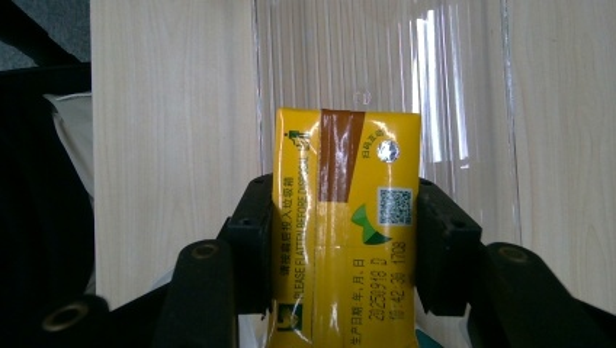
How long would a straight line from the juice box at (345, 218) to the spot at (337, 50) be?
22.9 cm
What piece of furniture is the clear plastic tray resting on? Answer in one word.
Table
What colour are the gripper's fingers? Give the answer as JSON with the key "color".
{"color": "black"}
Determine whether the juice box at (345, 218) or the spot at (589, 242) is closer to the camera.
the juice box at (345, 218)
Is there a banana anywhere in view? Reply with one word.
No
